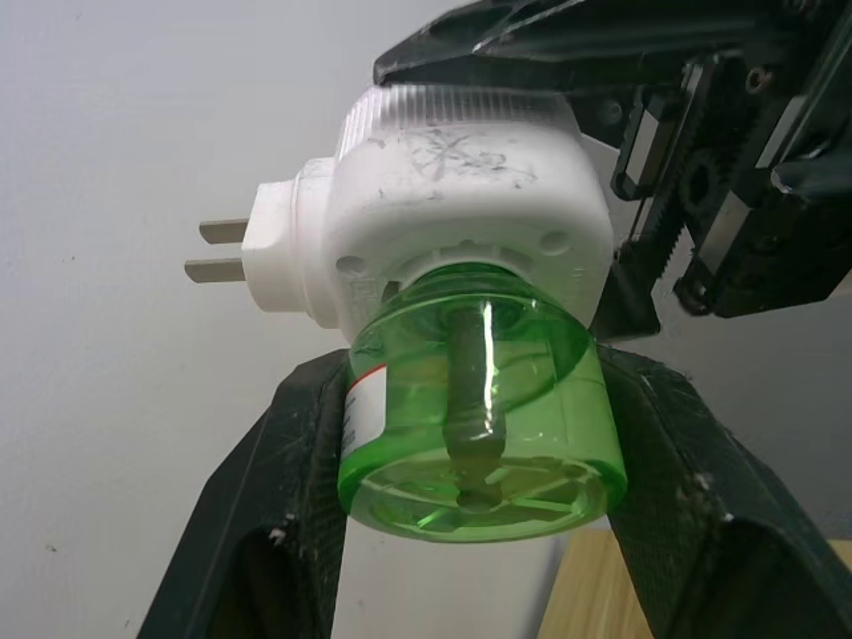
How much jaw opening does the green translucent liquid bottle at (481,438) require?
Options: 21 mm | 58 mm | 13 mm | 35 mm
35 mm
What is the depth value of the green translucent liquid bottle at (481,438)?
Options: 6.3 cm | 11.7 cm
6.3 cm
